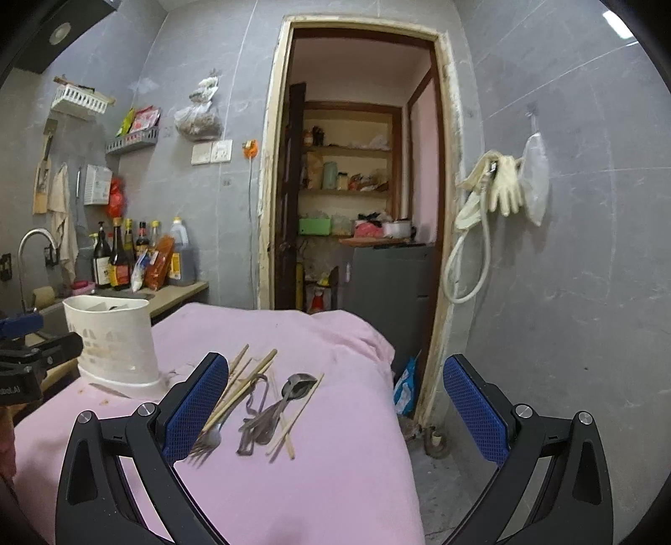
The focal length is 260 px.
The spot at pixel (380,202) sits 219.1cm from the camera.
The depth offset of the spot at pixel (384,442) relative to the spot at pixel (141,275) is -50.9cm.
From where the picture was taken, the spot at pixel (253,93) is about 78.2cm away.
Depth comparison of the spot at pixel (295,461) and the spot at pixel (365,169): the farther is the spot at pixel (365,169).
